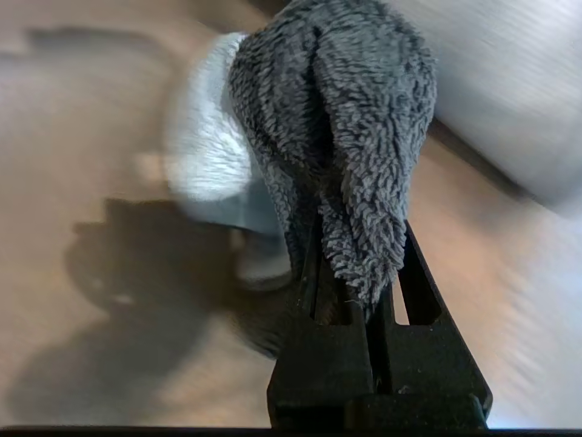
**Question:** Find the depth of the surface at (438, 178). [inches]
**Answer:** 11.9 inches

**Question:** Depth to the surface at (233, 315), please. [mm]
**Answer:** 229 millimetres

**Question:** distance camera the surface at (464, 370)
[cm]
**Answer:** 7.0 centimetres

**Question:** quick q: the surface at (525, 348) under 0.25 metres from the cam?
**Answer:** no

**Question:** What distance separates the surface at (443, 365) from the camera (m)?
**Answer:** 0.072 metres

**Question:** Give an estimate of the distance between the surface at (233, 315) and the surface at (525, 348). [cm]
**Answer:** 38.0 centimetres

